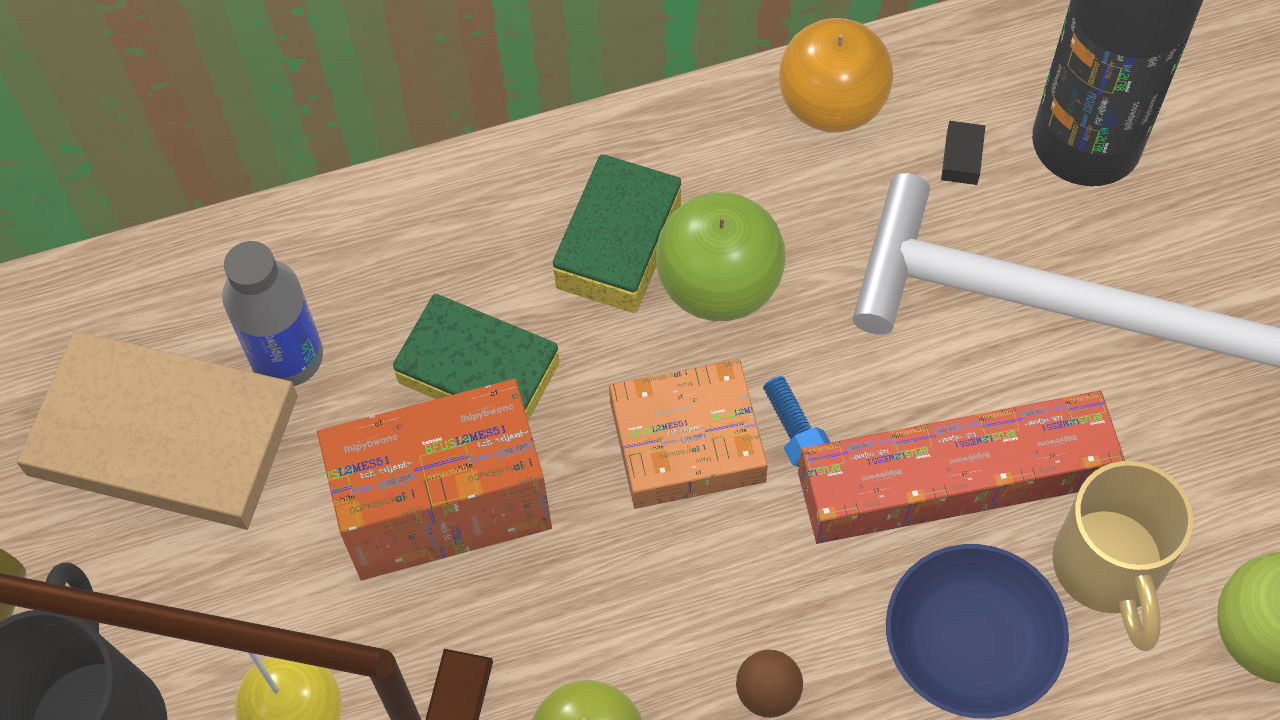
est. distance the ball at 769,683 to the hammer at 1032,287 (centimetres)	32
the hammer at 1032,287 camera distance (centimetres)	126
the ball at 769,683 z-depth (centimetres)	113
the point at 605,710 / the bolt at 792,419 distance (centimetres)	23
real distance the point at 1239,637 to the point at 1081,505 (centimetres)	12
